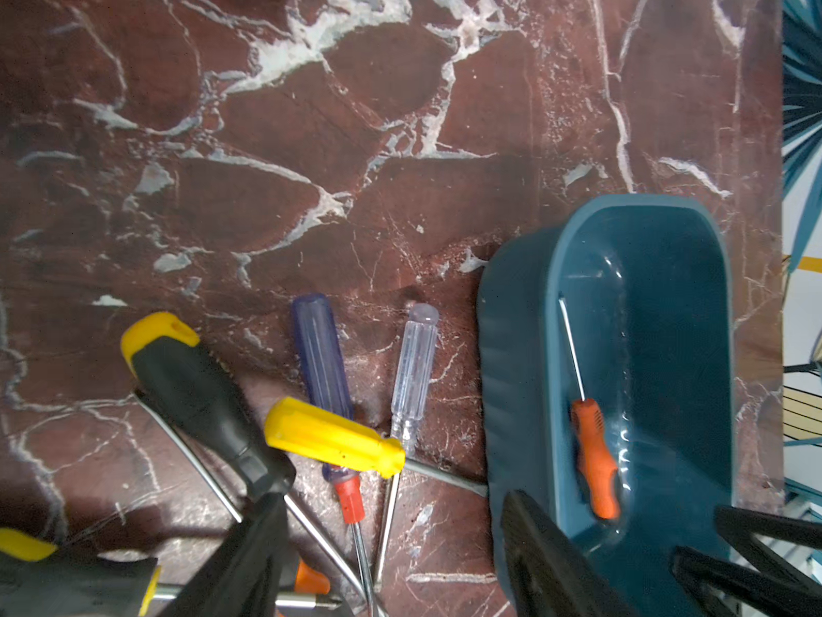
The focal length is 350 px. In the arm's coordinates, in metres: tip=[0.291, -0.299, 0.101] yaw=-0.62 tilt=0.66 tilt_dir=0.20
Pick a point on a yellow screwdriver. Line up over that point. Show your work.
Yellow screwdriver: at (306, 431)
Spot straight below the gripper: (335, 441)
Error right in the picture ≈ -0.013 m
Error up in the picture ≈ 0.006 m
Picture right, in the arm's axes = (cos(yaw), sin(yaw)) = (cos(-0.62), sin(-0.62)) = (0.814, -0.581)
Picture up, in the arm's axes = (-sin(yaw), cos(yaw)) = (0.581, 0.814)
Move = error right * picture right + error up * picture up = -0.013 * (0.814, -0.581) + 0.006 * (0.581, 0.814) = (-0.007, 0.012) m
New position = tip + move = (0.291, -0.299) + (-0.007, 0.012) = (0.284, -0.287) m
Distance to move = sqrt((-0.007)^2 + 0.012^2) = 0.014 m
Lined up already (within 0.02 m)? 0.014 < 0.02, so yes
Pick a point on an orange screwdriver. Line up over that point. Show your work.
Orange screwdriver: at (596, 463)
Spot straight below the gripper: (335, 441)
Error right in the picture ≈ 0.185 m
Error up in the picture ≈ -0.049 m
Picture right, in the arm's axes = (cos(yaw), sin(yaw)) = (cos(-0.62), sin(-0.62)) = (0.814, -0.581)
Picture up, in the arm's axes = (-sin(yaw), cos(yaw)) = (0.581, 0.814)
Move = error right * picture right + error up * picture up = 0.185 * (0.814, -0.581) + (-0.049) * (0.581, 0.814) = (0.122, -0.147) m
New position = tip + move = (0.291, -0.299) + (0.122, -0.147) = (0.413, -0.446) m
Distance to move = sqrt(0.122^2 + (-0.147)^2) = 0.191 m
Lined up already (within 0.02 m)? 0.191 >= 0.02, so no
